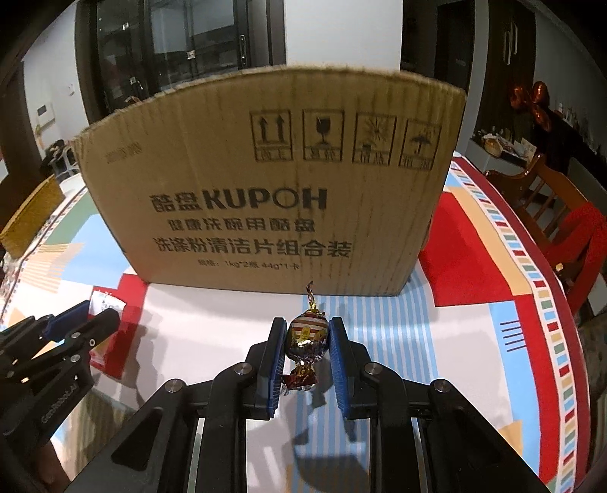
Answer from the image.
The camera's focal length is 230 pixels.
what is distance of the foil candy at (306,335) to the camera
approx. 4.1 inches
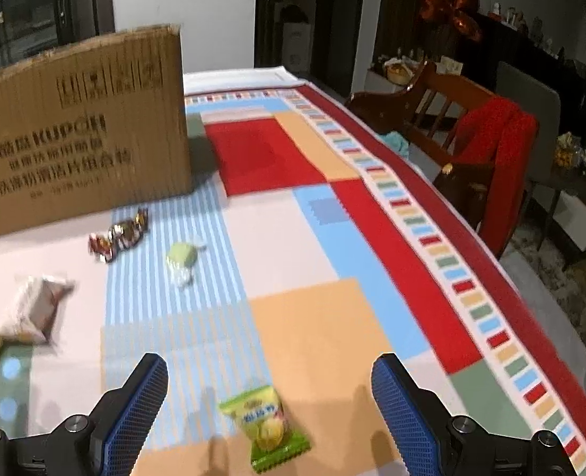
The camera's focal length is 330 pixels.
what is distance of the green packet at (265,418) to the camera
approx. 5.6 inches
